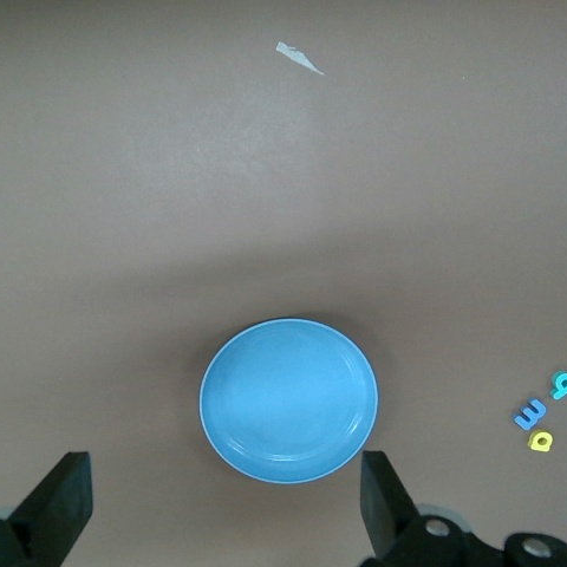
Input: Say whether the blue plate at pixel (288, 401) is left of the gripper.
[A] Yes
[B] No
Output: B
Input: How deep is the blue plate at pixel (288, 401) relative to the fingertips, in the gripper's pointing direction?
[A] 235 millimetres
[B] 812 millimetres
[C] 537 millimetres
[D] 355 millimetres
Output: D
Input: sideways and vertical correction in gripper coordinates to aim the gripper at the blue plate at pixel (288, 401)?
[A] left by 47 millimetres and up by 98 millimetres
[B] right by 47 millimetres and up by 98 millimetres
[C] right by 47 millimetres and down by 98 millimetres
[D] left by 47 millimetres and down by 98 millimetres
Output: C
